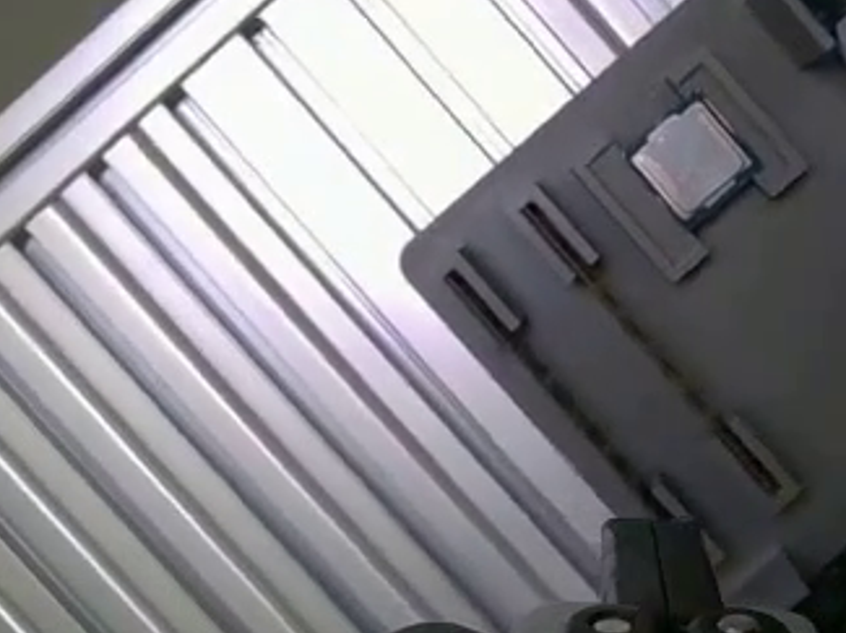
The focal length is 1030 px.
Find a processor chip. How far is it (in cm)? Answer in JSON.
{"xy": [693, 162], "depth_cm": 36.4}
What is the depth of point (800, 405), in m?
0.379
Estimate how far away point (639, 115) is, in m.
0.370
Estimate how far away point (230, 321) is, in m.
0.386
